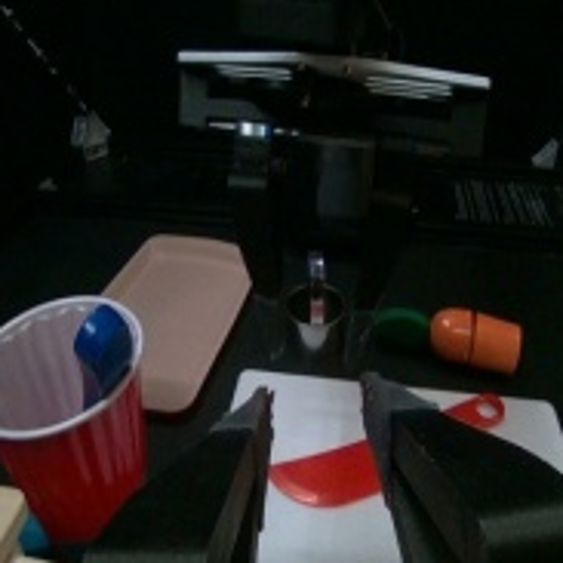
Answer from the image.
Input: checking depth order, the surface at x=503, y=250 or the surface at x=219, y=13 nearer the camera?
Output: the surface at x=503, y=250
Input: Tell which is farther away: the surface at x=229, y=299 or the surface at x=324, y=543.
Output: the surface at x=229, y=299
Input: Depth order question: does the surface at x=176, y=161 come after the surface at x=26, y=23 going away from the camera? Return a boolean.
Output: true
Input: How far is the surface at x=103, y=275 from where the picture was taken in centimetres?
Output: 57.2 cm
